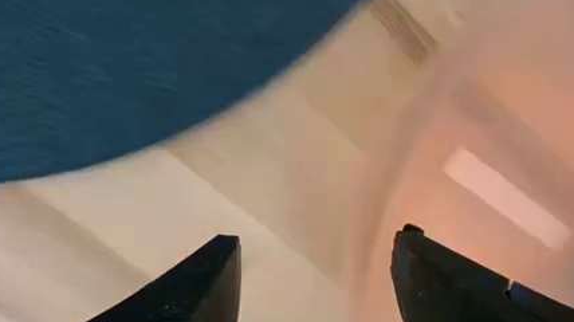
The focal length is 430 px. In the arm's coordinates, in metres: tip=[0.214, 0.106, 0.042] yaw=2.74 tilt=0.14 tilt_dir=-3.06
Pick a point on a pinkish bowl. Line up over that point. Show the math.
Pinkish bowl: pixel (553, 167)
Going straight down, the gripper lands at: (288, 174)
Offset right in the picture ≈ 0.111 m
Offset up in the picture ≈ -0.002 m
Picture right, in the arm's axes = (cos(yaw), sin(yaw)) = (cos(2.74), sin(2.74)) = (-0.920, 0.391)
Picture up, in the arm's axes = (-sin(yaw), cos(yaw)) = (-0.391, -0.920)
Move = offset right · picture right + offset up · picture up = 0.111 · (-0.920, 0.391) + (-0.002) · (-0.391, -0.920) = (-0.101, 0.045) m
New position = tip + move = (0.214, 0.106) + (-0.101, 0.045) = (0.113, 0.151) m
Distance to move = √((-0.101)² + 0.045²) = 0.111 m
Lined up already (within 0.02 m)? 0.111 ≥ 0.02, so no
